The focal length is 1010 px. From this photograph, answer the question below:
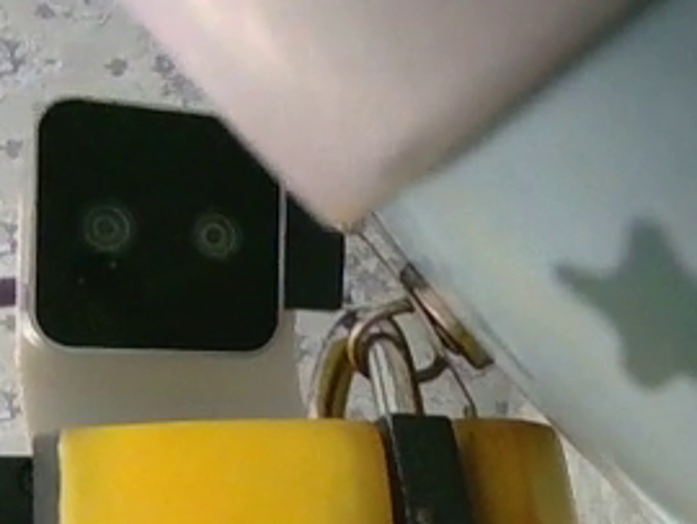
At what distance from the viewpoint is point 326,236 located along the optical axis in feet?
0.613

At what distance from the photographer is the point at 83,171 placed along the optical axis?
0.173 meters

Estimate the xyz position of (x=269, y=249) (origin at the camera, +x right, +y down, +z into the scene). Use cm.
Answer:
(-1.4, -0.2, 18.3)

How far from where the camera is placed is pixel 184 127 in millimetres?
178

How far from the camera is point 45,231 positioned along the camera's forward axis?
0.171 m

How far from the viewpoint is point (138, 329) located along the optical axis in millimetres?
176

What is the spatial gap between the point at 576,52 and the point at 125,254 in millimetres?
140

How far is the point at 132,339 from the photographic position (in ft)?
0.576

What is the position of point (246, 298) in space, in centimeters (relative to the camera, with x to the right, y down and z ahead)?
(-1.8, 0.7, 18.1)

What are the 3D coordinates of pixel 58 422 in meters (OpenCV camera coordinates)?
(-0.048, 0.027, 0.171)

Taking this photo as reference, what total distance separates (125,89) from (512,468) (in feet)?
2.050

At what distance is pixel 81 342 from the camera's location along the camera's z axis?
173 mm

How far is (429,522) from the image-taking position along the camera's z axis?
0.086 meters

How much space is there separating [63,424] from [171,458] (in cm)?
8.2

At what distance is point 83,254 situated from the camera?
173 mm

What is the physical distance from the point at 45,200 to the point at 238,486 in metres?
0.093
